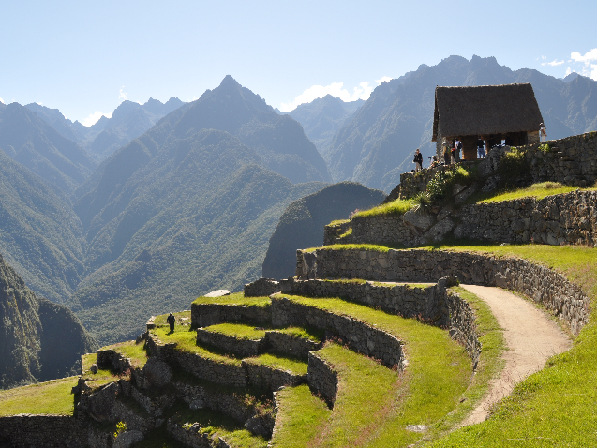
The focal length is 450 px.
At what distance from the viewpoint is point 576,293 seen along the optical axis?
9.92 metres

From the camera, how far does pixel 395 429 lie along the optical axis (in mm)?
8257

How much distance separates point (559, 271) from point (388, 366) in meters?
5.19

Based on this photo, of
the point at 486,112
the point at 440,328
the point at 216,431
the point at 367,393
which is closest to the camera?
the point at 367,393

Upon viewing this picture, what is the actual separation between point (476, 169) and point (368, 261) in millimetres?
6377

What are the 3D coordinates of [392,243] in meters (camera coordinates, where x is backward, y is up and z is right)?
(-22.49, -0.97, 4.63)

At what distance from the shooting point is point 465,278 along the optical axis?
645 inches

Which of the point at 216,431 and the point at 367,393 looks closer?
the point at 367,393

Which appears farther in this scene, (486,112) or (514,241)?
(486,112)

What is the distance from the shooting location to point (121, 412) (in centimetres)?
2043

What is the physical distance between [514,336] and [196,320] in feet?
58.5

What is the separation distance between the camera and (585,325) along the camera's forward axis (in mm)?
8706

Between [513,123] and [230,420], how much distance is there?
781 inches

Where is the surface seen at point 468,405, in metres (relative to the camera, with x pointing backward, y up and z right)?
(-7.56, -3.01, 2.80)

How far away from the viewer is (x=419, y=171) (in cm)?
2315

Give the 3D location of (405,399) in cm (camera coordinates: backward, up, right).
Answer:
(-934, -363, 219)

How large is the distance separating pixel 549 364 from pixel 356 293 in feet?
35.4

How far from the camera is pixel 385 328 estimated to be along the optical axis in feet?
45.7

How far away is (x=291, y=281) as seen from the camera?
73.1 feet

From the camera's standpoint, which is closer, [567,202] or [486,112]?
[567,202]

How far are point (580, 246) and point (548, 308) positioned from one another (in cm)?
259

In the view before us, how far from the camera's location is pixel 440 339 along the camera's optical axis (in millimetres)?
12651

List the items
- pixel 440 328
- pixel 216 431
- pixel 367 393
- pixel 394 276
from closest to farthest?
pixel 367 393, pixel 440 328, pixel 216 431, pixel 394 276
